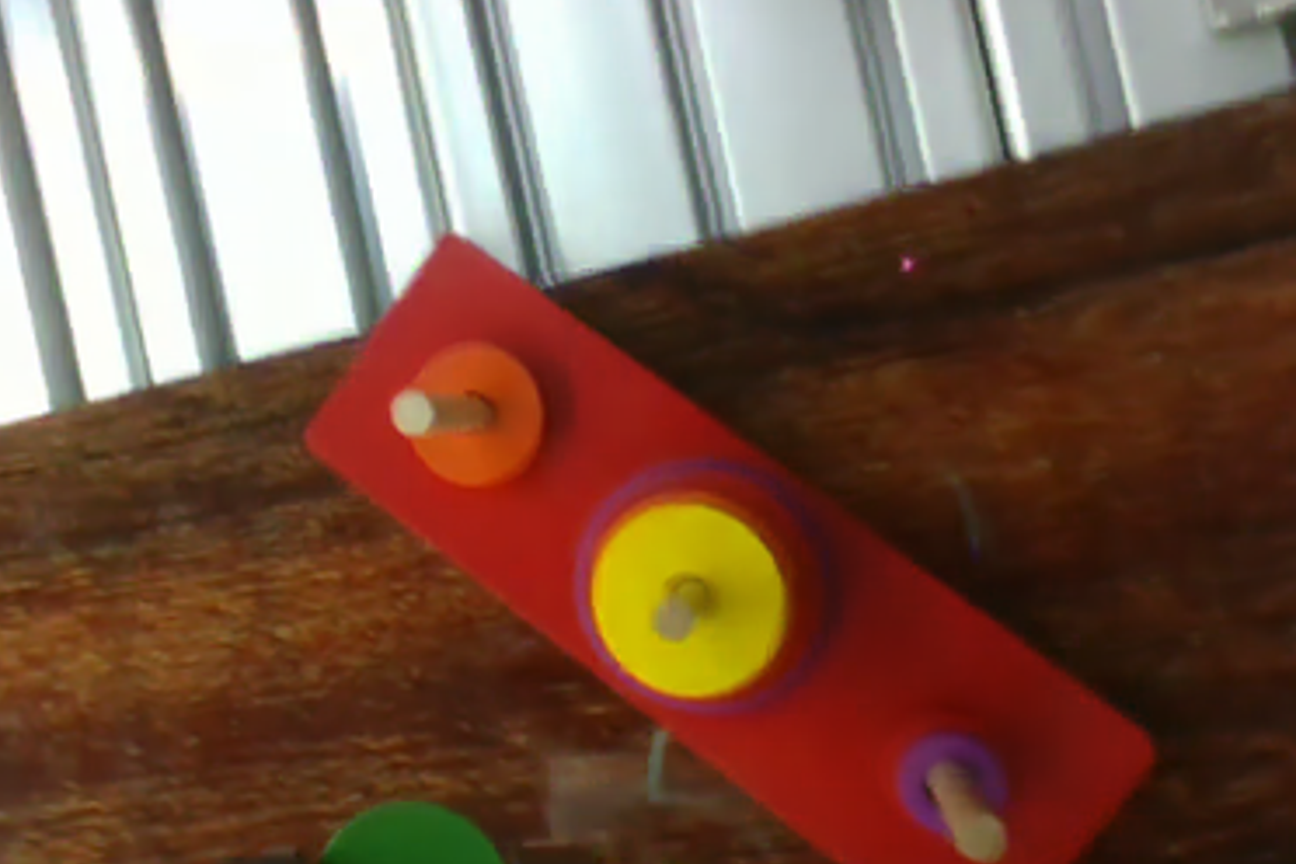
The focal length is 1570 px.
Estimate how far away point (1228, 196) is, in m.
0.314
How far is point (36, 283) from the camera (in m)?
0.377
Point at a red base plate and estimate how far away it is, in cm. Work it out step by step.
Pixel: (918, 674)
Edge pixels: (375, 337), (1072, 859)
Size in pixels = √((1072 − 375)² + (859 − 337)²) = 871 px
Real size ≈ 17.7 cm
Distance = focal length × real size / size in pixels = 1570 × 17.7 / 871 = 31.9 cm
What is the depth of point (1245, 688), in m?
0.316
